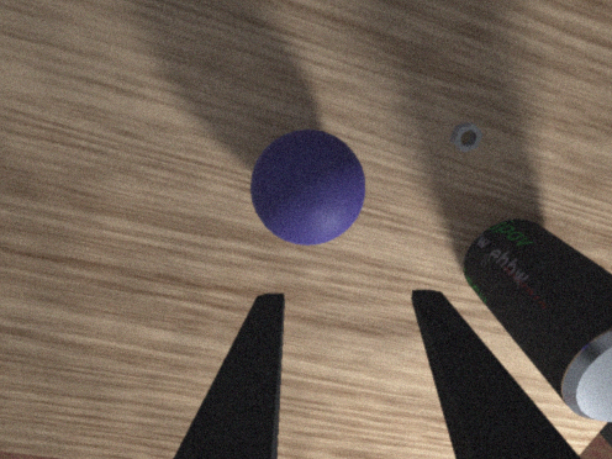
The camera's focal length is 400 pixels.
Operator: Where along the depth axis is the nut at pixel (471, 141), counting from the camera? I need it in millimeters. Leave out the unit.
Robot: 256
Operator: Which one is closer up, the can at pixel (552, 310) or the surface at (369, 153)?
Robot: can at pixel (552, 310)
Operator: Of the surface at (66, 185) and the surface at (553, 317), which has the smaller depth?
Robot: surface at (553, 317)
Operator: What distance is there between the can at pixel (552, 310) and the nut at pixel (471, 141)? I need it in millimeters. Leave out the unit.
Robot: 112
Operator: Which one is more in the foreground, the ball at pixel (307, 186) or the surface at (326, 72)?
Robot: ball at pixel (307, 186)
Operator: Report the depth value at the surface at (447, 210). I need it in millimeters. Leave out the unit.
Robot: 281
